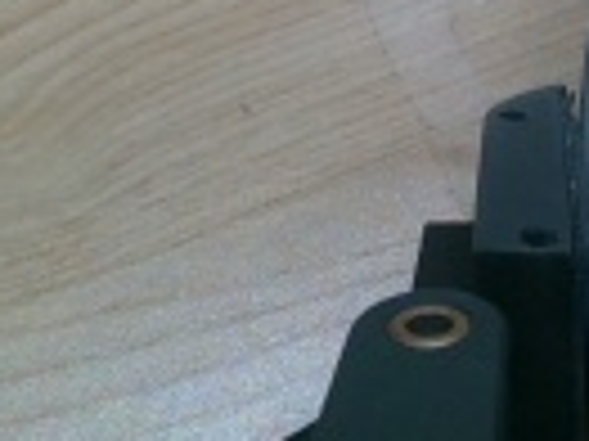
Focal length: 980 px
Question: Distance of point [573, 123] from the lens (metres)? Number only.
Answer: 0.092

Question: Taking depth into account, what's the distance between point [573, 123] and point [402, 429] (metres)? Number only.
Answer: 0.042

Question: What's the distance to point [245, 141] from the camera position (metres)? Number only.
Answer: 0.124

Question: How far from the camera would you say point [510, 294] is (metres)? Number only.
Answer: 0.075

